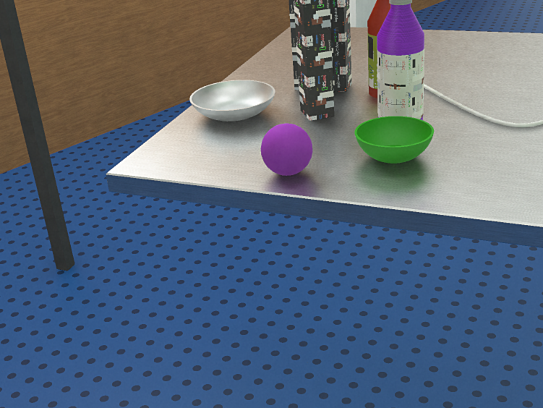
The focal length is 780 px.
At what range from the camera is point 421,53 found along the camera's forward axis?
1.062 metres

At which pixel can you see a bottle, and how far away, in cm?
[400,60], 105.5 cm

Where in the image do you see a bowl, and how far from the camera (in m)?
[394,136], 1.067 m

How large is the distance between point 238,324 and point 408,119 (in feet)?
4.287

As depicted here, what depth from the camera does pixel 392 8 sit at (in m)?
1.047

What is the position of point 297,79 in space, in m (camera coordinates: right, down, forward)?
(0.043, -0.204, 1.280)

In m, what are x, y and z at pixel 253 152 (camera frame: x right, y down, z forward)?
(-0.025, -0.072, 1.086)

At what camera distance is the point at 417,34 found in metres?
1.048

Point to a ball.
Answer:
[286,149]

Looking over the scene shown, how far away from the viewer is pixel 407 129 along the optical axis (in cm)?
106.2

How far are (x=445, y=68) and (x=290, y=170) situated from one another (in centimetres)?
47.4

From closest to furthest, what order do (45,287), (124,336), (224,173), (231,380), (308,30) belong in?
(224,173) < (308,30) < (231,380) < (124,336) < (45,287)

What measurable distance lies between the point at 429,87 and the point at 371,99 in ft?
0.318

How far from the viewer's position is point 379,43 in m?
1.065

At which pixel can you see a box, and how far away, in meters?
(314, 52), 1.122 meters

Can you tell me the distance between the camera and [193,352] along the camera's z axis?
7.062 feet

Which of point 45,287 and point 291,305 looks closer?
point 291,305

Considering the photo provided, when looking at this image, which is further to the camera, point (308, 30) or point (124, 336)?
point (124, 336)

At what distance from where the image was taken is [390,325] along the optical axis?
7.189 feet

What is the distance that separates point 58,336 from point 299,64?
1.416 metres

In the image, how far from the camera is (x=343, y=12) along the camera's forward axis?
1203 millimetres
